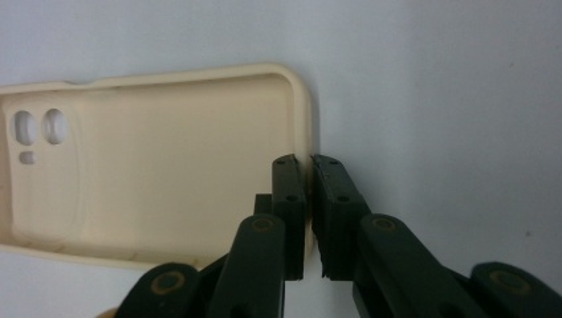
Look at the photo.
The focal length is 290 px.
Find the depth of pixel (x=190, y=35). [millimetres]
119 mm

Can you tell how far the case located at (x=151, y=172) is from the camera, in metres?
0.127 m

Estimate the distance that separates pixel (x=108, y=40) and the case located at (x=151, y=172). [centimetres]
6.6 cm

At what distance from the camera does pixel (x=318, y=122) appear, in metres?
0.103 m

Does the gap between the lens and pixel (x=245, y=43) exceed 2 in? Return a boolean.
true

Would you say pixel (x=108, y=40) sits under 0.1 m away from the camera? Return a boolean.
false

